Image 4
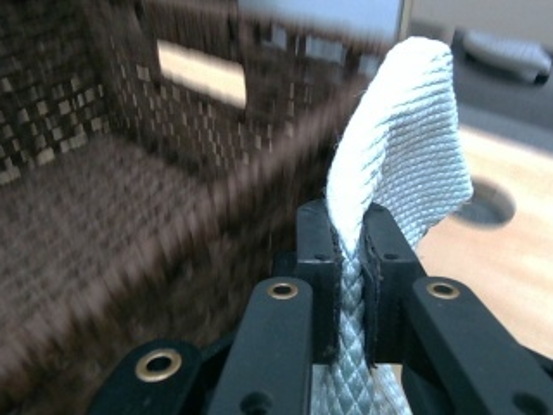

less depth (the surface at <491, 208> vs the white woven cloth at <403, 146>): the white woven cloth at <403, 146>
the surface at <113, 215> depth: 23.8 cm
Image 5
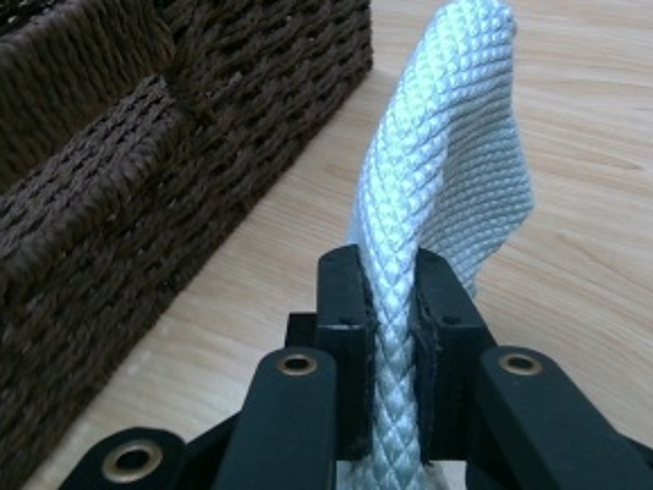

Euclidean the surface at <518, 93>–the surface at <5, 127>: 25.1 cm
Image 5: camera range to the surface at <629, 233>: 21.2 cm
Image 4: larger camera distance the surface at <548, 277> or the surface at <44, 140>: the surface at <44, 140>
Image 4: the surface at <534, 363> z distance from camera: 4.9 cm
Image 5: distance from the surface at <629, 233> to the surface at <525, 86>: 11.3 cm
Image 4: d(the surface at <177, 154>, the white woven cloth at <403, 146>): 19.2 cm
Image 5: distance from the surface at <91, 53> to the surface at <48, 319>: 8.6 cm
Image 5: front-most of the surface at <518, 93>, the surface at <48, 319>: the surface at <48, 319>
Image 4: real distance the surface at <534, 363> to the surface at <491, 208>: 22.7 cm
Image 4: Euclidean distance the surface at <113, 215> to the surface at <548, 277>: 26.1 cm
